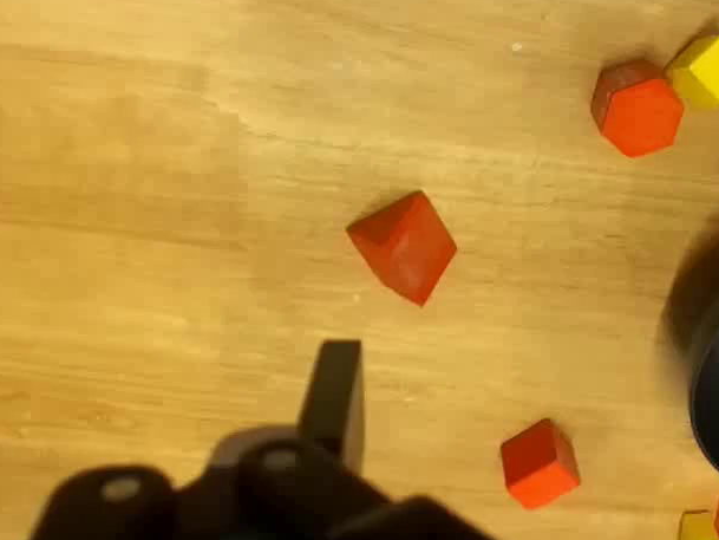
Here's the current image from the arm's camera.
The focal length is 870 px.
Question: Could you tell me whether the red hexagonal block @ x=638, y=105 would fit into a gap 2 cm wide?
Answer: No.

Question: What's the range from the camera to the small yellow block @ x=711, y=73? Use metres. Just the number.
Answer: 0.396

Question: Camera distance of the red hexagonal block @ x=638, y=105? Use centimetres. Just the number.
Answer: 39.2

